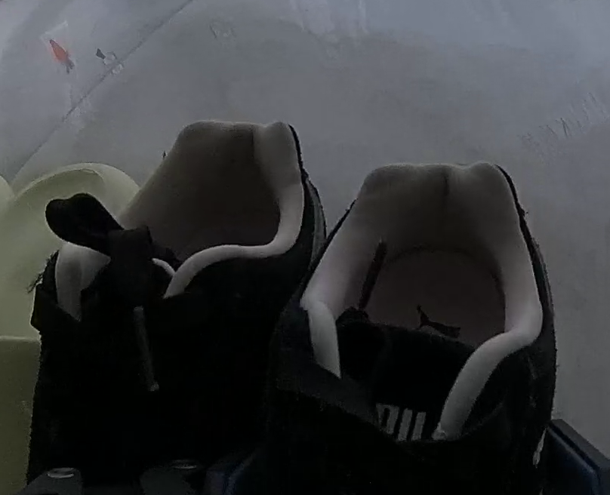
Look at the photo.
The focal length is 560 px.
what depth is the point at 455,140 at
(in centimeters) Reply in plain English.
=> The point at 455,140 lies at roughly 29.6 cm from the camera.
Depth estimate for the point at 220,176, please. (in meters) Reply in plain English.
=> In this image, the depth of the point at 220,176 is roughly 0.169 m.
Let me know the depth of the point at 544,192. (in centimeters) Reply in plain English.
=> From the viewpoint of this photo, the point at 544,192 is 26.0 cm away.
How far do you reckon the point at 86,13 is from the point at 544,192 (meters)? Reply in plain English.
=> As the crow flies, the point at 86,13 to the point at 544,192 is 0.514 m.
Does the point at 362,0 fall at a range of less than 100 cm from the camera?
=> yep
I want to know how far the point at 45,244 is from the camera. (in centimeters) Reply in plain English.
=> In camera coordinates, the point at 45,244 has a depth of 25.1 cm.
